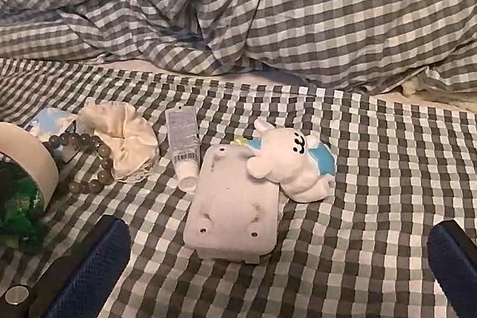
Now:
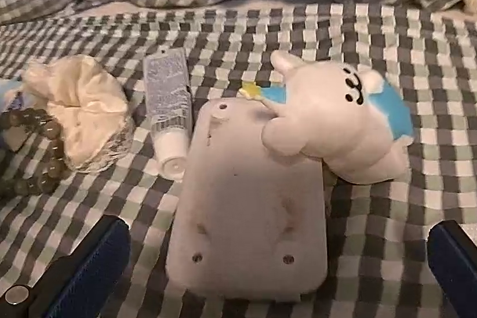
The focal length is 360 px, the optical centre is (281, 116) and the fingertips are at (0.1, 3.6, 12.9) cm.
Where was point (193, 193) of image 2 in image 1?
[202, 196]
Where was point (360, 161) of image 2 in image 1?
[300, 187]
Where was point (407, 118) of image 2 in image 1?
[332, 164]
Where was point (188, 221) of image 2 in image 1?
[197, 211]
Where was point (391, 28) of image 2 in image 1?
[338, 106]
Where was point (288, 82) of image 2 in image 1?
[263, 137]
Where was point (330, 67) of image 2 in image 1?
[288, 131]
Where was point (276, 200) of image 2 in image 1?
[250, 203]
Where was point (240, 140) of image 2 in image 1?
[232, 169]
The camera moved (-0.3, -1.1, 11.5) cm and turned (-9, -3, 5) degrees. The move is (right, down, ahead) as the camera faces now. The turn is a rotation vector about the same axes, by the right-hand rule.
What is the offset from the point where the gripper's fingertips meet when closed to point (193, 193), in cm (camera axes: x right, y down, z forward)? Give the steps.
Match in image 1: (202, 196)
Lens distortion: small
With the camera's turn undone = (202, 196) rotated by (9, 3, -5) degrees = (228, 143)
Parallax in y = 143 - 193 = -50 px
Pixels from centre = 143 - 116 = 27 px
Depth = (focal length * move down - pixels from centre * move ahead) / parallax = (360 * (-1.1) - 27 * 11.5) / (-50) = (-396 - 310.5) / (-50) = -706.5 / (-50) = 14.1 cm
Right of the camera: about -3.6 cm
Down from the camera: about 3.1 cm
Offset = (right, down, depth) - fingertips = (-3.6, 3.1, 14.1) - (0.1, 3.6, 12.9) = (-3.7, -0.5, 1.2) cm
Is that point where the fingertips would close? maybe
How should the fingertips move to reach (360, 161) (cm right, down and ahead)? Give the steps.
Match in image 1: (300, 187)
Lens distortion: small
With the camera's turn undone = (300, 187) rotated by (9, 3, -5) degrees = (322, 127)
Parallax in x = 322 - 360 = -38 px
Pixels from centre = 322 - 281 = 41 px
Depth = (focal length * move right - pixels from centre * move ahead) / parallax = (360 * (-0.3) - 41 * 11.5) / (-38) = (-108 - 471.5) / (-38) = -579.5 / (-38) = 15.2 cm
Right of the camera = (x - centre x) * depth / focal length = (360 - 281) * 15.2 / 360 = 3.3 cm
Down from the camera = (y - centre y) * depth / focal length = (161 - 116) * 15.2 / 360 = 1.9 cm
Offset = (right, down, depth) - fingertips = (3.3, 1.9, 15.2) - (0.1, 3.6, 12.9) = (3.2, -1.7, 2.3) cm
Is that point where the fingertips would close? no
